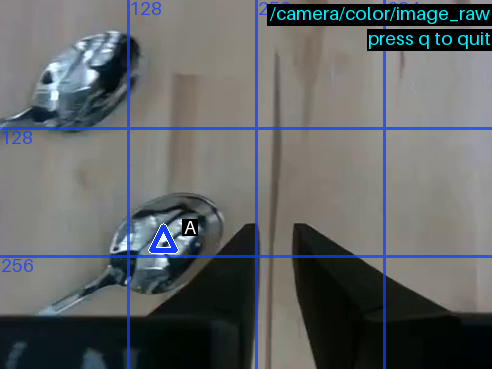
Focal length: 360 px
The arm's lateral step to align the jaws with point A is 4 cm to the left.
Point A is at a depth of 13 cm.
